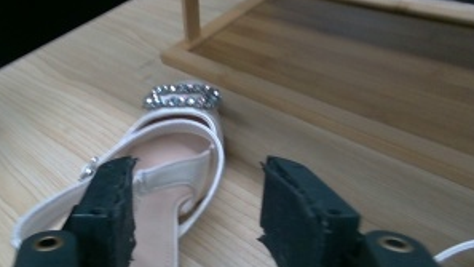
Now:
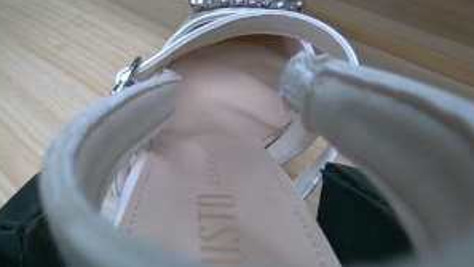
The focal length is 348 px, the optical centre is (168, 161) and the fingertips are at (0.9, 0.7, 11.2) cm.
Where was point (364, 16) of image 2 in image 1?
[283, 93]
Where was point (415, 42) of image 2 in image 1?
[315, 111]
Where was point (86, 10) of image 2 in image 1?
[85, 99]
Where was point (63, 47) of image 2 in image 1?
[68, 130]
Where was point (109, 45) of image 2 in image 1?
[99, 127]
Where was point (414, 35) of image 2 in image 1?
[315, 106]
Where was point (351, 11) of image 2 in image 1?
[276, 90]
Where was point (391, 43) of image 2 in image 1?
[300, 113]
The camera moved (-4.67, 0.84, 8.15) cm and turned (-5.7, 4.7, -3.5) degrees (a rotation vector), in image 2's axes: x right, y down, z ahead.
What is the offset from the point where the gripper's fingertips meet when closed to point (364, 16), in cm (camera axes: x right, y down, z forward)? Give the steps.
In image 1: (283, 93)
Lens distortion: small
With the camera's turn undone = (283, 93) rotated by (5.7, -4.7, 3.5) degrees = (259, 65)
Disparity in x = 259 - 364 = -105 px
Pixels from centre = 259 - 168 = 91 px
Depth = (focal length * move right - pixels from centre * move ahead) / disparity = (348 * (-4.67) - 91 * 8.15) / (-105) = (-1625.16 - 741.65) / (-105) = -2366.81 / (-105) = 22.5 cm
Right of the camera: about 12.8 cm
Down from the camera: about -9.5 cm
From the fingertips = (right, down, depth) - fingertips = (12.8, -9.5, 22.5) - (0.9, 0.7, 11.2) = (11.9, -10.2, 11.3) cm
Would closing now pinch that exact spot? no
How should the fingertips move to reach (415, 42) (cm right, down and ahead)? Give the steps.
In image 1: (315, 111)
Lens distortion: small
With the camera's turn undone = (315, 111) rotated by (5.7, -4.7, 3.5) degrees = (288, 85)
Disparity in x = 288 - 415 = -127 px
Pixels from centre = 288 - 168 = 120 px
Depth = (focal length * move right - pixels from centre * move ahead) / disparity = (348 * (-4.67) - 120 * 8.15) / (-127) = (-1625.16 - 978) / (-127) = -2603.16 / (-127) = 20.5 cm
Right of the camera: about 14.7 cm
Down from the camera: about -7.1 cm
From the fingertips = (right, down, depth) - fingertips = (14.7, -7.1, 20.5) - (0.9, 0.7, 11.2) = (13.8, -7.8, 9.3) cm
Would closing now pinch that exact spot? no
